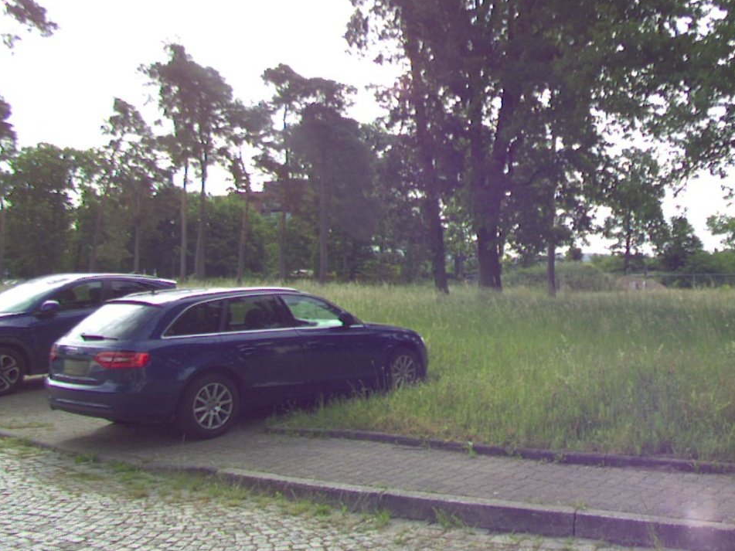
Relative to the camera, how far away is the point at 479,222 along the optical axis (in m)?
32.4

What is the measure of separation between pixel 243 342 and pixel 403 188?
2105 cm

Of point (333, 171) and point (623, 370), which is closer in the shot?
point (623, 370)

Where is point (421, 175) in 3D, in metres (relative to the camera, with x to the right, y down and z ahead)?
(2.11, -3.69, 29.41)

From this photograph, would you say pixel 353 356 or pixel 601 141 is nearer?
pixel 353 356

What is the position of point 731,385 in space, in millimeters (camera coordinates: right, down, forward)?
(3499, 1034, 7026)

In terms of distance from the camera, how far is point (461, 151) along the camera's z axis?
3204 centimetres

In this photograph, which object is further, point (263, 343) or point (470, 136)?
point (470, 136)

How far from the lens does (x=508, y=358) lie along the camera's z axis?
8.95 m

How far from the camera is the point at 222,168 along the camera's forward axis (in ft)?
235

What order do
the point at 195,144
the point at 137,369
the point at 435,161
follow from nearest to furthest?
1. the point at 137,369
2. the point at 435,161
3. the point at 195,144

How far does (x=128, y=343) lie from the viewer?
7.52m

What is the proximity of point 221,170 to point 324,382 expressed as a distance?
64.7m

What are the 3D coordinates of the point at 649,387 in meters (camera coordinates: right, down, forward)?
(2.72, 1.05, 7.16)

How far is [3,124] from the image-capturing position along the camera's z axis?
65131 millimetres

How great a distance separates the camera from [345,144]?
6419 centimetres

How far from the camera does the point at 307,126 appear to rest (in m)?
66.2

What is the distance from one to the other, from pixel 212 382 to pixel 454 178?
22.8 metres

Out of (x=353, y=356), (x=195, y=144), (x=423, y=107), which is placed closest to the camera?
(x=353, y=356)

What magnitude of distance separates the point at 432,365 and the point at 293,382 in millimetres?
2854

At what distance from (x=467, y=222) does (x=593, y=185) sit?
6.12 meters

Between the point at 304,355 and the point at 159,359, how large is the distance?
5.46ft

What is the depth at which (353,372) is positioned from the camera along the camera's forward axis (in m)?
9.17
